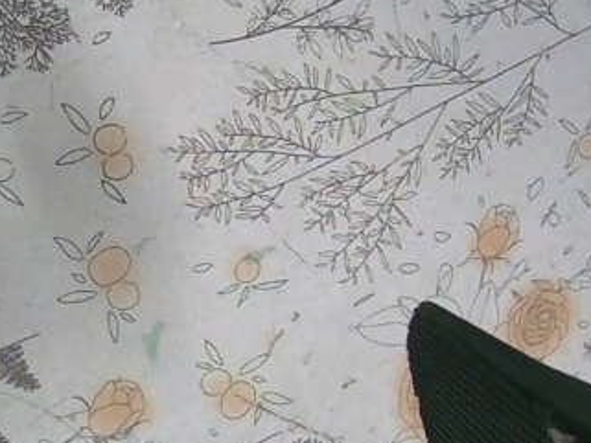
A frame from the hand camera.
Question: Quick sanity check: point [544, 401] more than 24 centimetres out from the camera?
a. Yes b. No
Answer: b. No

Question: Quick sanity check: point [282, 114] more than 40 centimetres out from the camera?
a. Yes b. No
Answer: b. No

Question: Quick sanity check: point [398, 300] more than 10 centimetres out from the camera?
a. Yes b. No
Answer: a. Yes

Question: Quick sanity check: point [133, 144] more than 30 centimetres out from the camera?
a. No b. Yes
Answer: a. No

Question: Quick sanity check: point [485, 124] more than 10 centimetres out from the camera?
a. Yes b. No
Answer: a. Yes

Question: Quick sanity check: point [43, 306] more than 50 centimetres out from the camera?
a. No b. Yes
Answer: a. No

